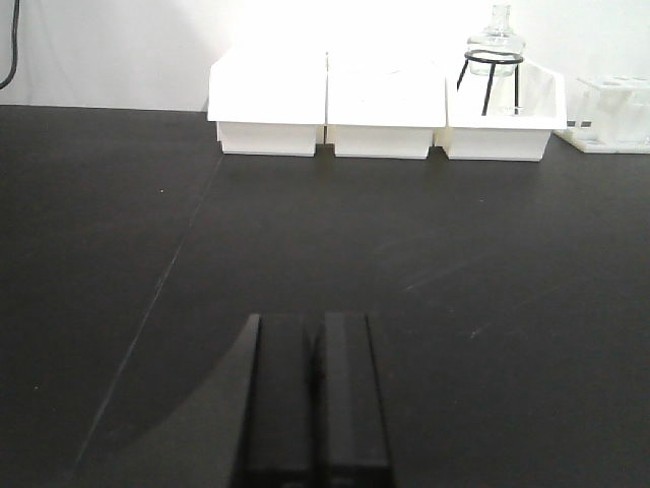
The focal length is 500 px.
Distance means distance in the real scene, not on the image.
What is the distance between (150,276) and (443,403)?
252mm

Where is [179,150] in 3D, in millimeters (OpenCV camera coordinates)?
(-181, -97, 692)

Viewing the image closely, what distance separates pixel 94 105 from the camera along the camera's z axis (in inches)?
34.02

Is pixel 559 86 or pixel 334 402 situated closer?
pixel 334 402

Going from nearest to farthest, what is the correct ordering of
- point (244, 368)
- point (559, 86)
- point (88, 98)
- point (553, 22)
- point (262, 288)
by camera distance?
point (244, 368) → point (262, 288) → point (559, 86) → point (553, 22) → point (88, 98)

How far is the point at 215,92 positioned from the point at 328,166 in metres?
0.175

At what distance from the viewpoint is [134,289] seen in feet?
1.330

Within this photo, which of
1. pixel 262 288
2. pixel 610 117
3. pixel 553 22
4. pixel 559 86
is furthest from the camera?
pixel 553 22

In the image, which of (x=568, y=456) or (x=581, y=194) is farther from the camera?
(x=581, y=194)

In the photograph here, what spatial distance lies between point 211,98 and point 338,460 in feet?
2.050

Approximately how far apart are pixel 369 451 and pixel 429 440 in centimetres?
21.2

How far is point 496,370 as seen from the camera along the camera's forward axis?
33.6 centimetres

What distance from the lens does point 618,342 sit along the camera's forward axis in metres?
0.365

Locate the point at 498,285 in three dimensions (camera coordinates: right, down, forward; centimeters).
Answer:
(15.9, 5.4, 42.5)

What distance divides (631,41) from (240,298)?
0.789m

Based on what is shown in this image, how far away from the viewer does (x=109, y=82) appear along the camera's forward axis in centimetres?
84.6

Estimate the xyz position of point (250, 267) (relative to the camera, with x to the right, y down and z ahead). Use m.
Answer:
(-0.053, 0.041, 0.439)

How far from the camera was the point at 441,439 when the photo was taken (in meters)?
0.277

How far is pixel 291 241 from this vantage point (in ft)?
1.581

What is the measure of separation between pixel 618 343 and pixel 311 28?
24.93 inches

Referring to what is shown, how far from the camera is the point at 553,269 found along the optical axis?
1.473 feet

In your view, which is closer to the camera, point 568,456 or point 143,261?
point 568,456

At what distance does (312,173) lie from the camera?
0.634 metres
